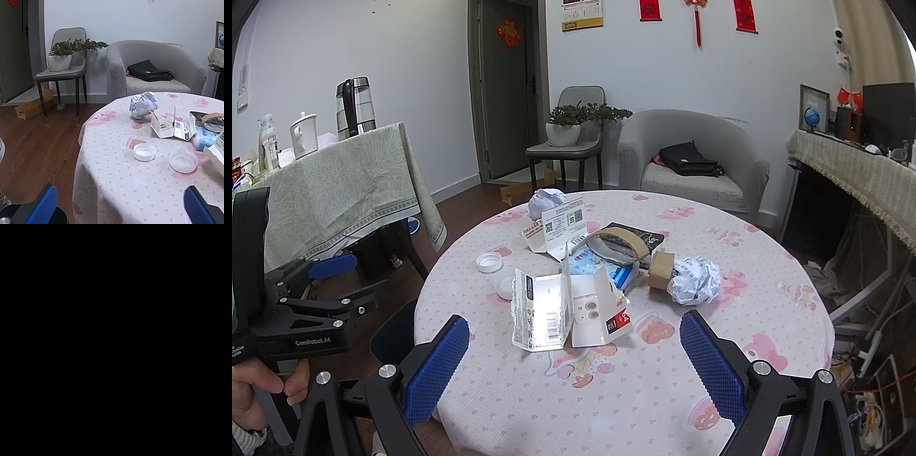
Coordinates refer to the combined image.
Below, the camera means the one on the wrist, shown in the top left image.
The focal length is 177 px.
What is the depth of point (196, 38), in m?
1.448
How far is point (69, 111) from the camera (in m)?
1.701
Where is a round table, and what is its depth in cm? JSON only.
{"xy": [149, 201], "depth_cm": 18.0}
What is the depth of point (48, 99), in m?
1.722
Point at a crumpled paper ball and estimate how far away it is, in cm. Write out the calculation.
Position in the image: (143, 105)
Edge pixels: (139, 94), (146, 115)
Size in the image = √((146 - 139)² + (115 - 94)²) = 22 px
True size ≈ 4.2 cm
Distance from the camera = focal length · true size / size in the image = 177 · 4.2 / 22 = 33.8 cm
